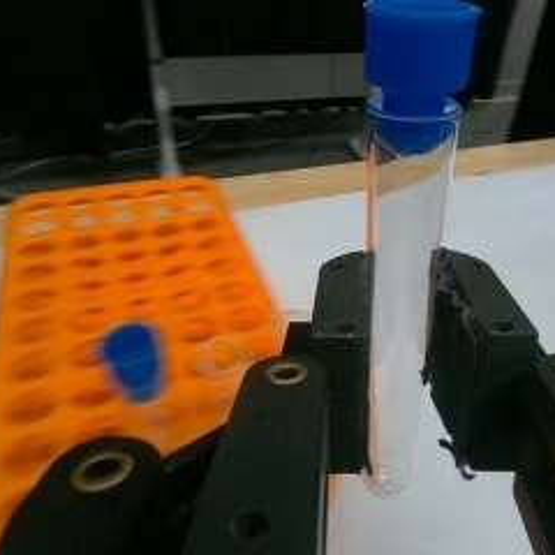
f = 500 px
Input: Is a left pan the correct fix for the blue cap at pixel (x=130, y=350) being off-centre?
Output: Yes
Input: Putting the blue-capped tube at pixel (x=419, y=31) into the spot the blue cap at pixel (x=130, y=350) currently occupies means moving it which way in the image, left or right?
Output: Left
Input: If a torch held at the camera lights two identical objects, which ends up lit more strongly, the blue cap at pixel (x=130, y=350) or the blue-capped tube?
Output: The blue-capped tube
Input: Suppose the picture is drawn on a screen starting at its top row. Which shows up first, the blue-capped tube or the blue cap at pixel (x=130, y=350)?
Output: The blue-capped tube
